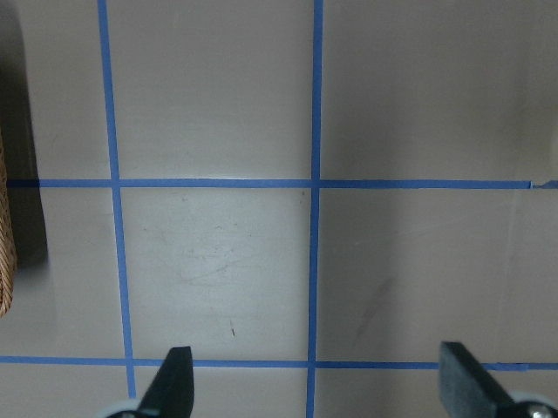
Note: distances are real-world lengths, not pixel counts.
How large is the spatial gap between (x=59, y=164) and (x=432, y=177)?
443 millimetres

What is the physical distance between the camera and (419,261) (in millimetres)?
495

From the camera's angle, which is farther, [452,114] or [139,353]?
[139,353]

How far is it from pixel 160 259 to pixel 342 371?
27.5 centimetres

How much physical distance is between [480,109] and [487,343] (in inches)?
11.59

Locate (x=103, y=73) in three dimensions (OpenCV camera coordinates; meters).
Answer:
(-0.204, -0.154, 0.458)

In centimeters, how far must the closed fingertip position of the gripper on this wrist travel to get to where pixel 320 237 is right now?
33.4

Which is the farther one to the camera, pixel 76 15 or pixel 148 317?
pixel 148 317

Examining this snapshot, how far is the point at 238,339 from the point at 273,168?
8.89 inches

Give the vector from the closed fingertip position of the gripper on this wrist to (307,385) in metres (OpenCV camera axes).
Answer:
(0.021, 0.176, 0.372)

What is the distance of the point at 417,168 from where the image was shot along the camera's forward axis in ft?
1.550

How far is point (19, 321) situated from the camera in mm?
523

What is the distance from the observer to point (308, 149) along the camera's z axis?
471mm

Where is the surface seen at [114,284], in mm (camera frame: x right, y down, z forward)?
(-213, 96, 510)

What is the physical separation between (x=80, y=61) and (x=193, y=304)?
317 mm

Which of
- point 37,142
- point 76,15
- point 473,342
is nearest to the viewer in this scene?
point 76,15

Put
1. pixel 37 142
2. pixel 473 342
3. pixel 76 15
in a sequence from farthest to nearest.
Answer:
pixel 473 342 > pixel 37 142 > pixel 76 15

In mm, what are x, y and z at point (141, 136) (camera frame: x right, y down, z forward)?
(-165, -84, 472)

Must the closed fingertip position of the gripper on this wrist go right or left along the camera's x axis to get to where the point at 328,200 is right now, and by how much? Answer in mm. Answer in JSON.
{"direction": "right", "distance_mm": 42}

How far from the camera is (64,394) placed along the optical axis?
1.783 ft

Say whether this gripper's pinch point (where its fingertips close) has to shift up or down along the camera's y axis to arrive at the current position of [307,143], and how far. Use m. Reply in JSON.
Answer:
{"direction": "up", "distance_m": 0.134}

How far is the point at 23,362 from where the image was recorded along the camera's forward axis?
53.5cm

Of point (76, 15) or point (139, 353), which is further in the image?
point (139, 353)

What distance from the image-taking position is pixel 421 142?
0.466m

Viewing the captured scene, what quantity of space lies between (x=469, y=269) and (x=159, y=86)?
430 mm

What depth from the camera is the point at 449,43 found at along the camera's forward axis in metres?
0.444

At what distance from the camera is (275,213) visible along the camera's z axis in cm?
48.7
